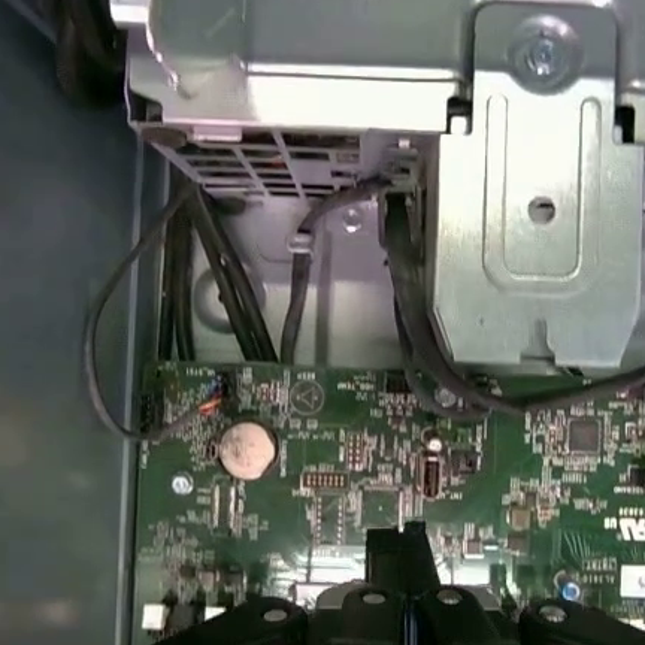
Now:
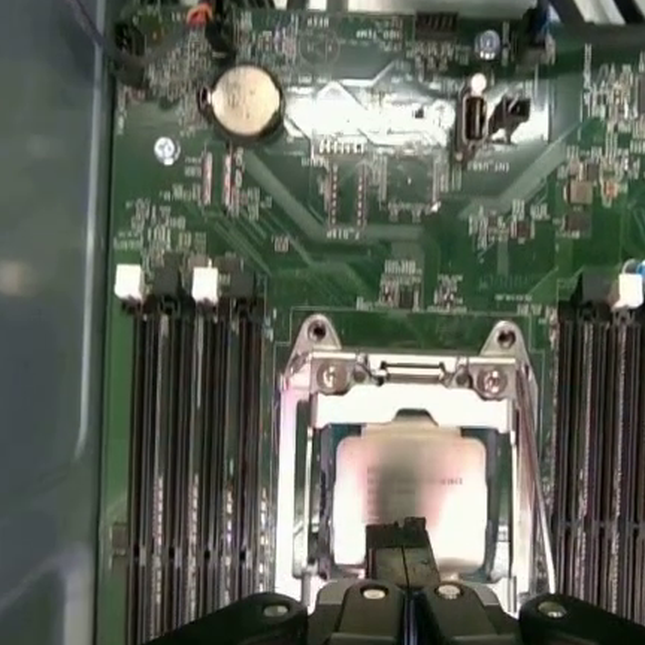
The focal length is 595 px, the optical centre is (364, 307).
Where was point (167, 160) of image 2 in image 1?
[183, 493]
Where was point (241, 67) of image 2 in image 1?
[242, 422]
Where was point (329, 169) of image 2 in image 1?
[314, 499]
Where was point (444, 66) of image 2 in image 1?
[409, 412]
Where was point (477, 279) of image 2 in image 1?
hidden
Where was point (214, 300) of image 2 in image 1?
hidden
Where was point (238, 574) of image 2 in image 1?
out of view
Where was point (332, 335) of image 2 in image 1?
hidden
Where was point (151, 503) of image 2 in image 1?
out of view
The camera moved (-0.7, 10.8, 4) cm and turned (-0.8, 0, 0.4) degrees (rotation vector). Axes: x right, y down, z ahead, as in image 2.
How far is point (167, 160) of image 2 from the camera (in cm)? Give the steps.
Match in image 1: (183, 493)
Lens distortion: small
Corrected for the turn = (183, 493) rotated by (0.8, 0, -0.4) degrees = (185, 485)
Parallax in y = 485 − 160 = 325 px
Pixels from centre = 485 − 307 = 178 px
Depth = (focal length × move down − pixels from centre × move ahead) ÷ parallax = (595 × 10.8 − 178 × 4) ÷ 325 = (6426 − 712) ÷ 325 = 5714 ÷ 325 = 17.6 cm
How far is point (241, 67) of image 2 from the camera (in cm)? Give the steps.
Match in image 1: (242, 422)
Lens distortion: small
Corrected for the turn = (242, 422) rotated by (0.8, 0, -0.4) degrees = (243, 414)
Parallax in y = 414 − 67 = 347 px
Pixels from centre = 414 − 307 = 107 px
Depth = (focal length × move down − pixels from centre × move ahead) ÷ parallax = (595 × 10.8 − 107 × 4) ÷ 347 = (6426 − 428) ÷ 347 = 5998 ÷ 347 = 17.3 cm
